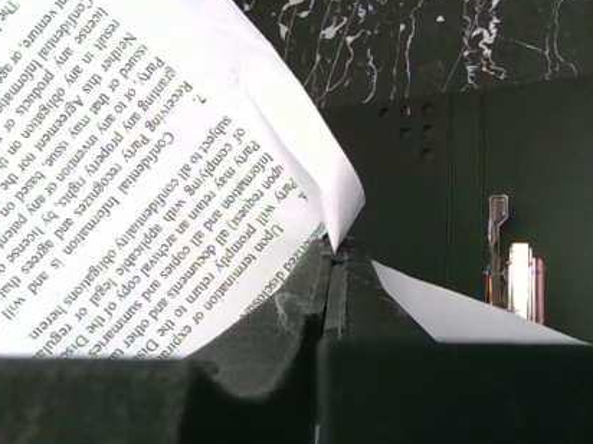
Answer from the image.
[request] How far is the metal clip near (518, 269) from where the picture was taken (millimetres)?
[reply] ~314 mm
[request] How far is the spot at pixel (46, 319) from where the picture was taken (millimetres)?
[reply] ~153 mm
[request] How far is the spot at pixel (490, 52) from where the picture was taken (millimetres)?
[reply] ~366 mm
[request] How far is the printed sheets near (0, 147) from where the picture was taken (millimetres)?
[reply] ~146 mm
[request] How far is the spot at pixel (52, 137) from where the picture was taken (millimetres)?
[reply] ~145 mm
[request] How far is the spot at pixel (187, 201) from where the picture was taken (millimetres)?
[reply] ~146 mm
